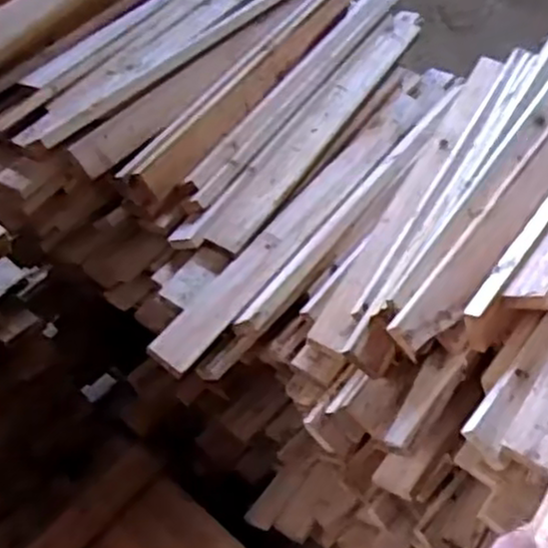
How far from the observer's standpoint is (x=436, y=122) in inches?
36.52

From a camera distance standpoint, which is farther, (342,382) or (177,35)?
(177,35)

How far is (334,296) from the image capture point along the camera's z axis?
767 mm

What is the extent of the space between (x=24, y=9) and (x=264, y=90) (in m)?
0.304

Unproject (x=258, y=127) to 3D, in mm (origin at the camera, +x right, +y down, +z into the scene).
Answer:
(-18, -178, 917)

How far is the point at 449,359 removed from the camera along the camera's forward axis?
0.662m

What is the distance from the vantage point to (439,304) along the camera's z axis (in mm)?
648

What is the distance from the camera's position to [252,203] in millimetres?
844

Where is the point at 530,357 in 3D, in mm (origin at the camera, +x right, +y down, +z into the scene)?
(216, 71, 622)

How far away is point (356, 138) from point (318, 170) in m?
0.080

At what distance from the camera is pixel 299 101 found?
943 millimetres

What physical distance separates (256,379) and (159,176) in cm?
27.2

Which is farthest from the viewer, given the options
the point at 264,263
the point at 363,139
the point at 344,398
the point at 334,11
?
the point at 334,11

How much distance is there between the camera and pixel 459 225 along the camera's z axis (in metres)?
0.700

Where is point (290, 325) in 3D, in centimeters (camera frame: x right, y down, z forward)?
(1.8, 5.3, 77.4)

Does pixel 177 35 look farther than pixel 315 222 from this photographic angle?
Yes

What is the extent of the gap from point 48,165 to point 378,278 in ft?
1.245

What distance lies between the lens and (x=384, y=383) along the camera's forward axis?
0.696m

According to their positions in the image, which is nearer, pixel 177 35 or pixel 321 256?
pixel 321 256

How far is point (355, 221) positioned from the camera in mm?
834

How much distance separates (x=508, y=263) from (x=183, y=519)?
0.519 metres

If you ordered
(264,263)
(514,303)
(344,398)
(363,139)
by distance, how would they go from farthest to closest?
(363,139)
(264,263)
(344,398)
(514,303)

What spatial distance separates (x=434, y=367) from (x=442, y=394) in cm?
3.3
